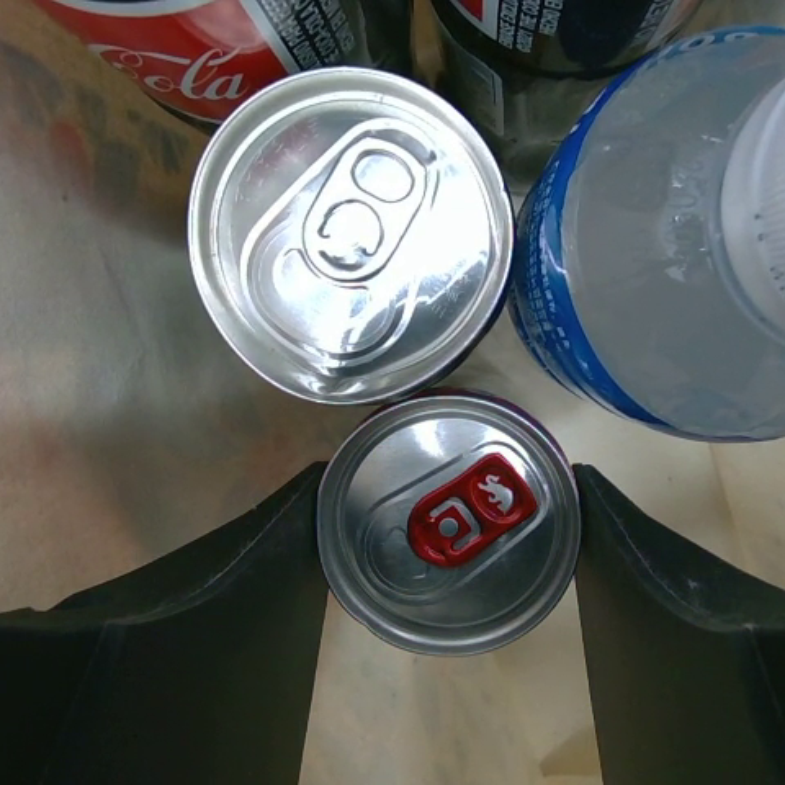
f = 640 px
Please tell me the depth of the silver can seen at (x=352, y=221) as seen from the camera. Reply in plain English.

It's about 10.5 centimeters away.

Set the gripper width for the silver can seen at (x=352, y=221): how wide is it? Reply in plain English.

Approximately 5.2 centimeters.

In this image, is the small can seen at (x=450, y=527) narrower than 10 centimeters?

Yep.

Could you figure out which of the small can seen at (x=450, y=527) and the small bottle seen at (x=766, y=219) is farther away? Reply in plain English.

The small can, I'd say.

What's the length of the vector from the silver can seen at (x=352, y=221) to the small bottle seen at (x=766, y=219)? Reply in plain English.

Straight line: 6.8 centimeters.

